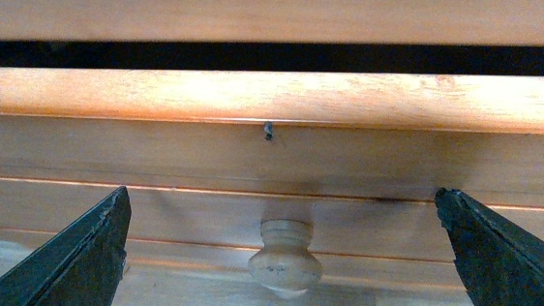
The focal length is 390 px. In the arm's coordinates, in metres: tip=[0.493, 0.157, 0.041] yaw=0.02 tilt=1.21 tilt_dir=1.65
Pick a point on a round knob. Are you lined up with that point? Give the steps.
Round knob: pixel (283, 266)
Spot straight below the gripper: (278, 195)
Offset right in the image ≈ 0.000 m
Offset up in the image ≈ -0.010 m
Image right, in the arm's axes = (cos(yaw), sin(yaw)) = (cos(0.02), sin(0.02)) = (1.000, 0.020)
Image up, in the arm's axes = (-sin(yaw), cos(yaw)) = (-0.020, 1.000)
Move = offset right × image right + offset up × image up = 0.000 × (1.000, 0.020) + (-0.010) × (-0.020, 1.000) = (0.000, -0.010) m
New position = tip + move = (0.493, 0.157) + (0.000, -0.010) = (0.493, 0.147) m
Distance to move = √(0.000² + (-0.010)²) = 0.010 m
Lined up (within 0.02 m)? 0.010 < 0.02, so yes
